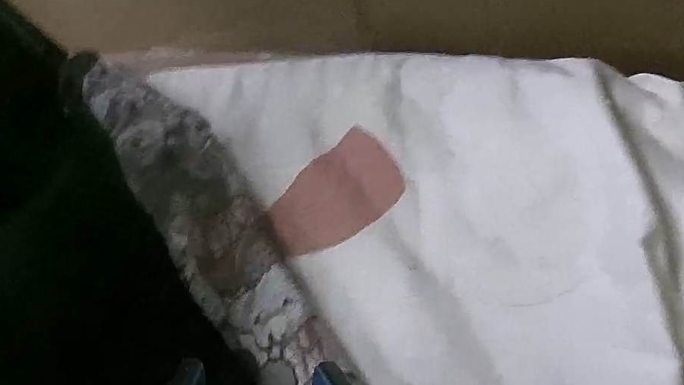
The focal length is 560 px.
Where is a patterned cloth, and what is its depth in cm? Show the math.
Pixel: (196, 197)
Endpoints: (182, 279), (272, 227)
Size in the image = √((272 − 182)² + (279 − 227)²) = 104 px
Actual size ≈ 4.6 cm
Distance from the camera = focal length × actual size ÷ size in the image = 560 × 4.6 ÷ 104 = 24.8 cm
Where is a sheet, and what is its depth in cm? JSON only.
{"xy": [538, 197], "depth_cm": 19.7}
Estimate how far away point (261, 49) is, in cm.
37.9
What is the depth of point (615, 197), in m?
0.170
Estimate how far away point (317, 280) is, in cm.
22.3
